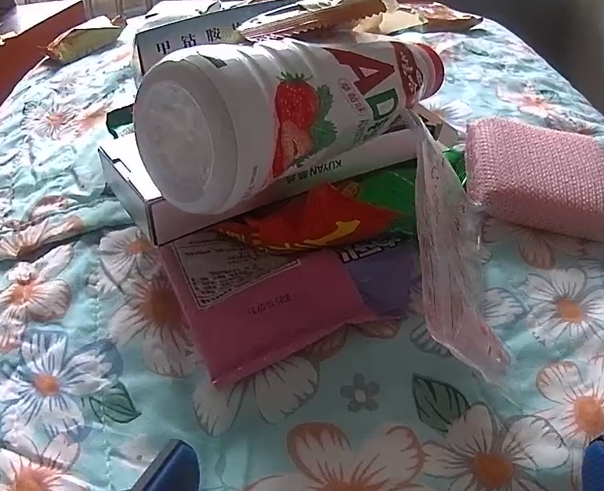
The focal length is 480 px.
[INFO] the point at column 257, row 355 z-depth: 21 centimeters
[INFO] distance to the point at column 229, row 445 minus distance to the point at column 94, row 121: -18 centimeters
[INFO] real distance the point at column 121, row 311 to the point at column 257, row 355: 8 centimeters
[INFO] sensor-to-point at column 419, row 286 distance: 25 centimeters
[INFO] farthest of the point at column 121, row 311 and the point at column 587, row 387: The point at column 121, row 311
